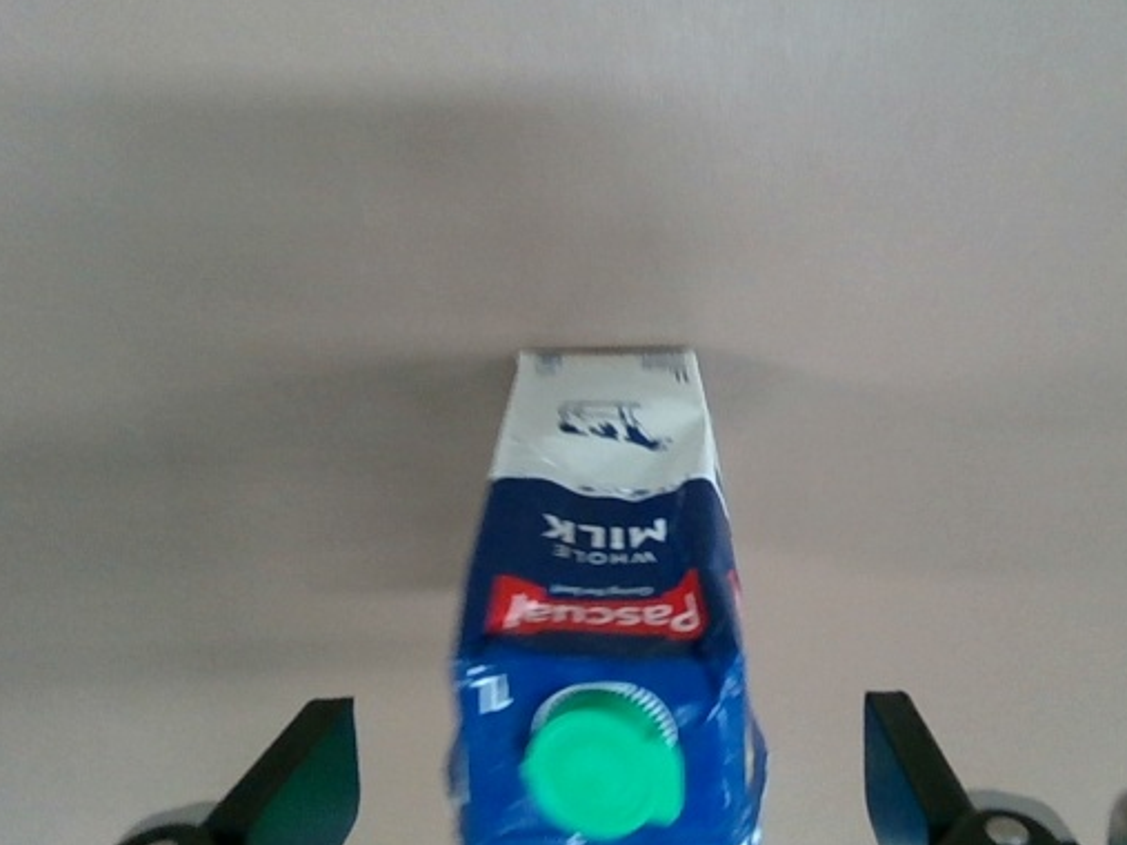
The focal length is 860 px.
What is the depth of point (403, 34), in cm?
31.8
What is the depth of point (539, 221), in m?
0.347
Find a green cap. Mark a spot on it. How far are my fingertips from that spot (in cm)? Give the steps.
Where the fingertips would meet: pixel (611, 708), depth ≈ 16.4 cm
Green cap: pixel (605, 757), depth ≈ 18.8 cm
Ahead = object depth − fingertip depth = 18.8 − 16.4 = 2.4 cm
Right of the fingertips ≈ -0.3 cm
Down from the fingertips ≈ 2.0 cm
Distance = √(ahead² + right² + down²) = √(2.4² + (-0.3)² + 2.0²) = 3.1 cm
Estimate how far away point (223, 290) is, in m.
0.344
